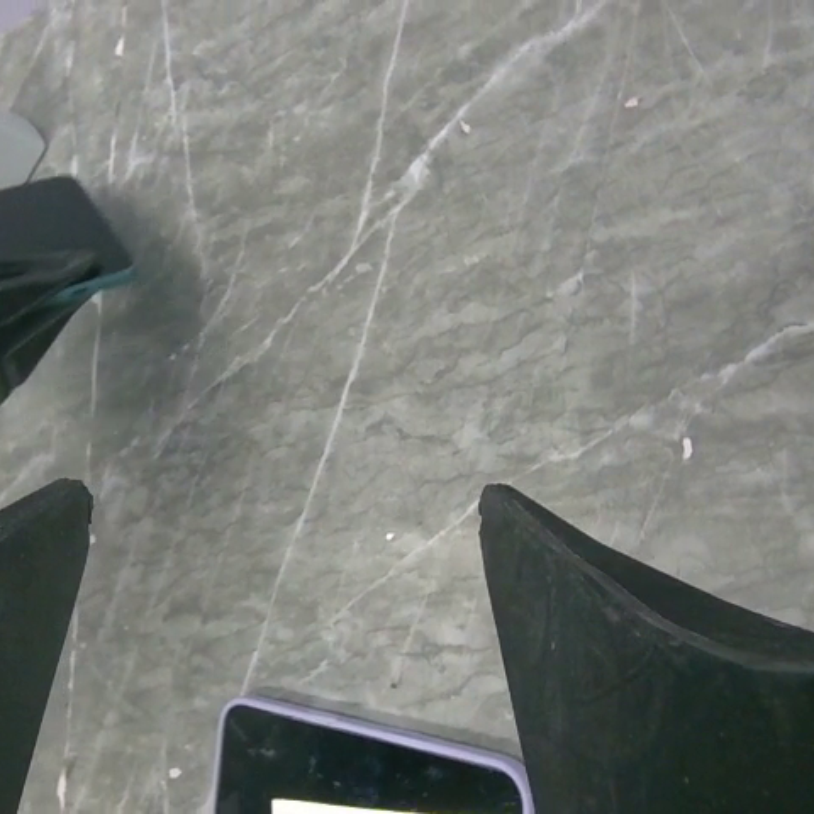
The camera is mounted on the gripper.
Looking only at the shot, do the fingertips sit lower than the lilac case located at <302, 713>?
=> no
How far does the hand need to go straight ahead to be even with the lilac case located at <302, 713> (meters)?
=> 0.025 meters
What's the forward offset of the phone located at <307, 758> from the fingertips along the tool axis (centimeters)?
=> 0.8 centimeters
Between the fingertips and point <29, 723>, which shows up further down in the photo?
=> point <29, 723>
